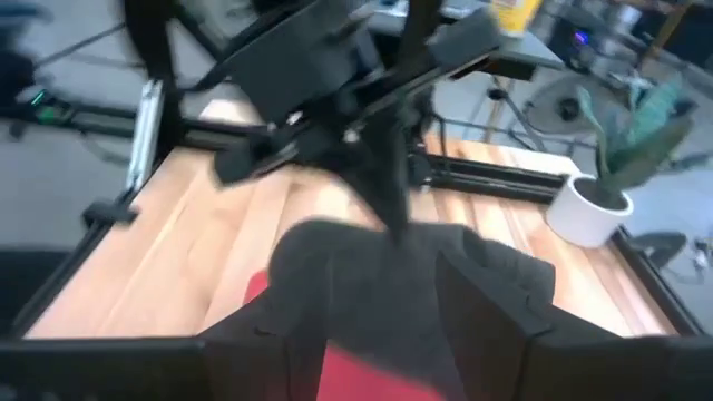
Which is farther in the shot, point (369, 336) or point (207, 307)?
point (207, 307)

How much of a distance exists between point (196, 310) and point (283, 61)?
312 mm

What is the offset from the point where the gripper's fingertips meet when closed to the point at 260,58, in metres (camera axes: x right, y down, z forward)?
(-0.051, -0.081, 0.047)

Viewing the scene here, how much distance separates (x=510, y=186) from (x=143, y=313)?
0.576 metres

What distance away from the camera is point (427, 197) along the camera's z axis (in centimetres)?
59.3

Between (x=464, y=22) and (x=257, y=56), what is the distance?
9.9 cm

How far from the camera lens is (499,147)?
747mm

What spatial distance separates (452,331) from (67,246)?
0.482 metres

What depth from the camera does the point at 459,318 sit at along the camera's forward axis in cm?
8.9

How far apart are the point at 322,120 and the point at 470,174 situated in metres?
0.505

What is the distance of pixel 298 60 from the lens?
0.511 feet

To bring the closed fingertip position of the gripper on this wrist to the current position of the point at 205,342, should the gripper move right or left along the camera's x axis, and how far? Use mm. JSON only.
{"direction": "left", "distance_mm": 25}

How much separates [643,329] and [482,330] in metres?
0.525

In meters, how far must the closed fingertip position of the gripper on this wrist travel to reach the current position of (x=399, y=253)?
0.101

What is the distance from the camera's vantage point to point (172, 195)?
49.7 centimetres

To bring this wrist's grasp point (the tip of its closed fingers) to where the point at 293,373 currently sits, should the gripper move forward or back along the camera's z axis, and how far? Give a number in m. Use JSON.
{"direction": "back", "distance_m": 0.046}

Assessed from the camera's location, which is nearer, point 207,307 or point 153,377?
point 153,377

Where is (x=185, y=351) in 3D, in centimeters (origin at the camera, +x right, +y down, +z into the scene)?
(-1.6, 1.4, 3.5)

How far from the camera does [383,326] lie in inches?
7.65

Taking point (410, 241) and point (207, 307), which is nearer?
point (410, 241)

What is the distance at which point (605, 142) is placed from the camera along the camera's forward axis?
496mm

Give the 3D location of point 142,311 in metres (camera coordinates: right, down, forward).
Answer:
(-0.217, 0.111, 0.367)

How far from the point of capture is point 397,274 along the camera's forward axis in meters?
0.202

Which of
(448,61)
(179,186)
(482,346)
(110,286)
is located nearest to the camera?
(482,346)

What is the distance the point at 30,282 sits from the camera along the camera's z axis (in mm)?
372

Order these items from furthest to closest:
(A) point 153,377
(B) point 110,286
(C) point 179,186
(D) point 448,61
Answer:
(C) point 179,186 → (B) point 110,286 → (D) point 448,61 → (A) point 153,377

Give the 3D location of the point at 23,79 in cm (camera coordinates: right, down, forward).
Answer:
(-49.5, -18.6, 53.8)
